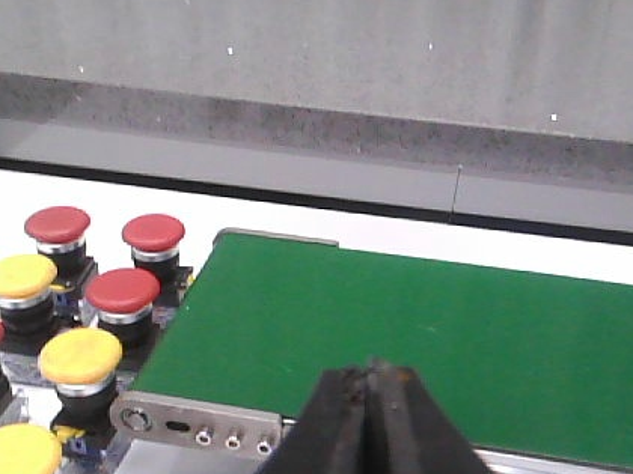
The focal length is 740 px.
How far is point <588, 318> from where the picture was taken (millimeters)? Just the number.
409
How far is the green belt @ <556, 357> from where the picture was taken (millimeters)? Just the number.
381
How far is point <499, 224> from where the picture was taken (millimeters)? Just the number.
627
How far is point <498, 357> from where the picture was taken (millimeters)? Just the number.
379
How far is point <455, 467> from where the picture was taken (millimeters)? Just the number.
85
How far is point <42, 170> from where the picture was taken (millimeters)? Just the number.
687
